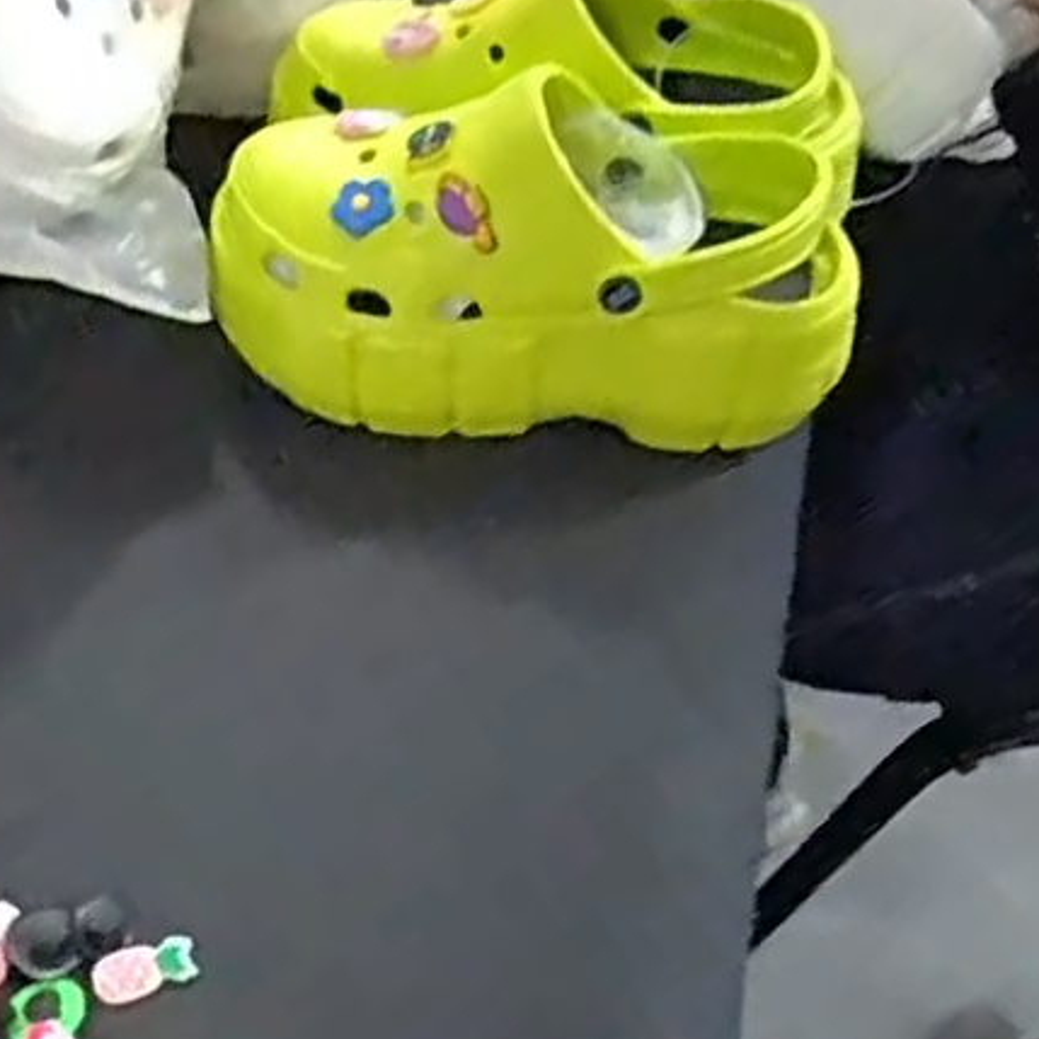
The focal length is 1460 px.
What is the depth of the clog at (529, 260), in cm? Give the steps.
Endpoints: (207, 236), (859, 273)
Real span ≈ 26.0 cm
Apparent span = √((859 - 207)² + (273 - 236)²) = 653 px
Depth = focal length × real span / apparent span = 1460 × 26.0 / 653 = 58.1 cm
